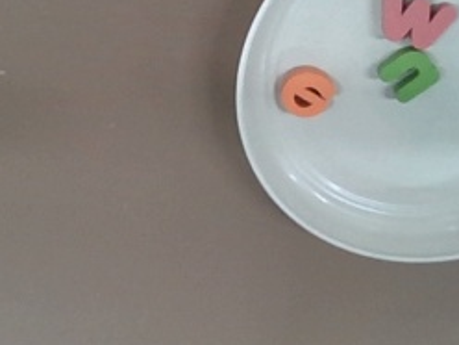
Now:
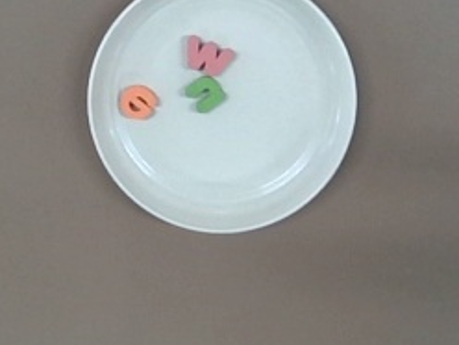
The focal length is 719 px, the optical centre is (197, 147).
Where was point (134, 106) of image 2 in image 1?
[301, 100]
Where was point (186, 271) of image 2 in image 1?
[372, 296]
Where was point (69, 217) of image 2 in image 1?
[211, 242]
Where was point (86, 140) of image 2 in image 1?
[232, 146]
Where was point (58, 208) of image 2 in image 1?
[195, 232]
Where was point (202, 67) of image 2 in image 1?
[407, 36]
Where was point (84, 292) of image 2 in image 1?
[236, 325]
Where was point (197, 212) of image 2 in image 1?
[395, 233]
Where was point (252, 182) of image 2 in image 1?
out of view
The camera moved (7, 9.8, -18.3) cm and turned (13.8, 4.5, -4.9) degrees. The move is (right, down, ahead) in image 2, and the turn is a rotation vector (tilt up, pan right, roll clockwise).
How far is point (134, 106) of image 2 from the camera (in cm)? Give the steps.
Same point in image 1: (301, 100)
Lens distortion: small
Corrected for the turn = (301, 100) rotated by (-13.8, -4.5, 4.9) degrees = (241, 281)
Disparity in y = 281 - 106 = 175 px
Pixels from centre = 281 - 147 = 134 px
Depth = (focal length · move down - pixels from centre · move ahead) / disparity = (719 · 9.8 - 134 · (-18.3)) / 175 = (7046.2 - (-2452.2)) / 175 = 9498.4 / 175 = 54.3 cm
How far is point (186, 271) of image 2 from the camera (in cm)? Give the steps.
Same point in image 1: (372, 296)
Lens distortion: small
Corrected for the turn = (372, 296) rotated by (-13.8, -4.5, 4.9) degrees = (303, 499)
Disparity in y = 499 - 271 = 228 px
Pixels from centre = 499 - 147 = 352 px
Depth = (focal length · move down - pixels from centre · move ahead) / disparity = (719 · 9.8 - 352 · (-18.3)) / 228 = (7046.2 - (-6441.6)) / 228 = 13487.8 / 228 = 59.2 cm
